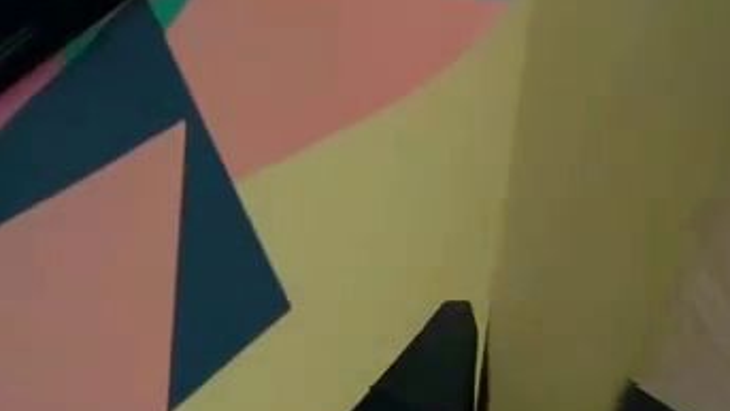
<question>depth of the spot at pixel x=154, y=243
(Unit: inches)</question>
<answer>13.4in from the camera.</answer>
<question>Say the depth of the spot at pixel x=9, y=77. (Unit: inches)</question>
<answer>Roughly 20.2in.</answer>
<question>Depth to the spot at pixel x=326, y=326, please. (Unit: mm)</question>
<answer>I'd say 260mm.</answer>
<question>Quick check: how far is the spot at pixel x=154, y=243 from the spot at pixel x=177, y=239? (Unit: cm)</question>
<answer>Roughly 1.7cm.</answer>
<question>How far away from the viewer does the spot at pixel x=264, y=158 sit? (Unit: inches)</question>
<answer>Close to 12.8in.</answer>
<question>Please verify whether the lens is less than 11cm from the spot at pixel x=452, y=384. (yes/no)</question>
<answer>yes</answer>
